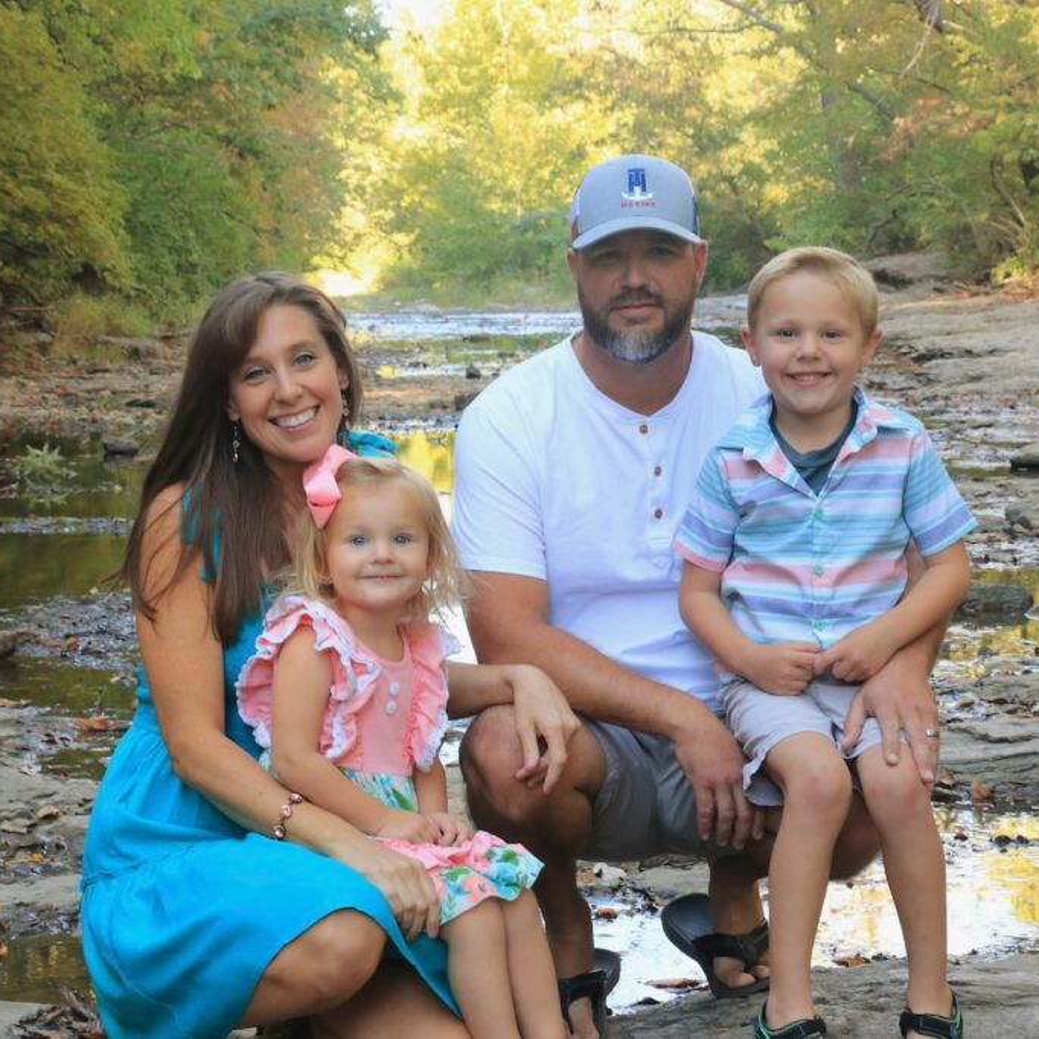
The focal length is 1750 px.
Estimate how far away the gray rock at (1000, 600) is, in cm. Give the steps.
Edge pixels: (963, 600), (1033, 601)
Actual size ≈ 31.5 cm
Apparent size = √((1033 − 963)² + (601 − 600)²) = 70 px
Depth = focal length × actual size ÷ apparent size = 1750 × 31.5 ÷ 70 = 787.5 cm
